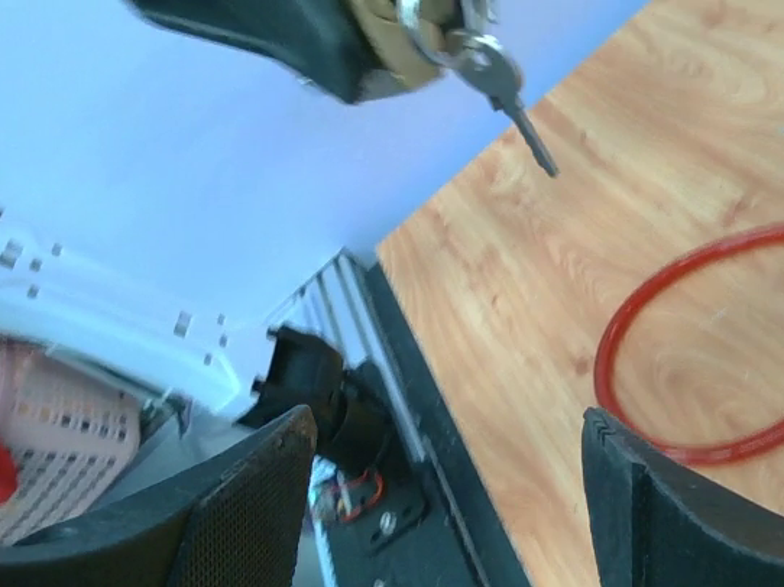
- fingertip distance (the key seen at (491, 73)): 8 centimetres
